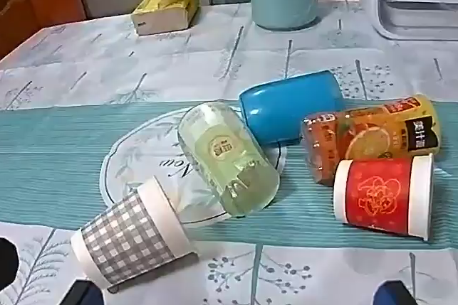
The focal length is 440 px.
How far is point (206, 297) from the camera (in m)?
0.332
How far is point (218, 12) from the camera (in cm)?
81.0
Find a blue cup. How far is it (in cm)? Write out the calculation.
Pixel: (273, 108)
Endpoints: (286, 79), (299, 136)
Apparent size = sqrt((299 - 286)^2 + (136 - 79)^2) = 58 px
True size: about 6.2 cm
Depth = focal length * true size / apparent size = 440 * 6.2 / 58 = 47.0 cm
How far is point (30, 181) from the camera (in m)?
0.477
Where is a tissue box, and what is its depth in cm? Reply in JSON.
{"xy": [167, 8], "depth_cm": 73.3}
